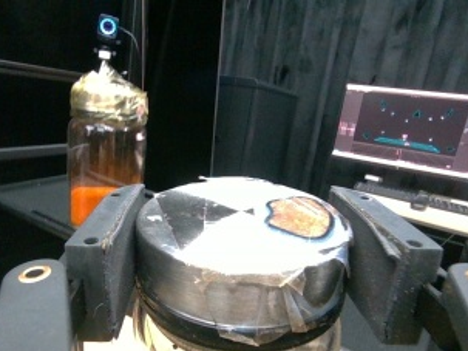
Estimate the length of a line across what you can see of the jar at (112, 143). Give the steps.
Actual span ≈ 5.5 cm
Edges: (68, 143), (144, 143)
Span in pixels = 144 - 68 = 76 px
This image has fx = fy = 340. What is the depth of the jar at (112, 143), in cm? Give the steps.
Distance = focal length × actual span / span in pixels = 340 × 5.5 / 76 = 24.6 cm
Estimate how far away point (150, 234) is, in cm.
8.1
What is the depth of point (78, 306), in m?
0.069
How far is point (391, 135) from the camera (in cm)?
176.7
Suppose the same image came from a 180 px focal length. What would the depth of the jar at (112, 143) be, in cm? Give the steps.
Distance = focal length × actual span / span in pixels = 180 × 5.5 / 76 = 13.0 cm
